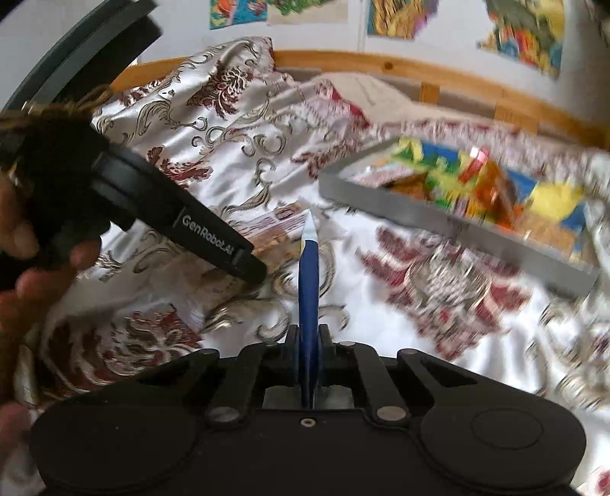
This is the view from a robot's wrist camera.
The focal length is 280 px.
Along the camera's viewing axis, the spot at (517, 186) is 14.5 inches out.
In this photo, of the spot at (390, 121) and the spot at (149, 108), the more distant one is the spot at (390, 121).
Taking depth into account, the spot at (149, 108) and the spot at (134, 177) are 14.1 inches apart.
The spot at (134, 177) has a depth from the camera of 3.3 inches.
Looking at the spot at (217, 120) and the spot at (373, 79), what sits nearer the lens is the spot at (217, 120).
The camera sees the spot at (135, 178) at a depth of 3.3 inches.
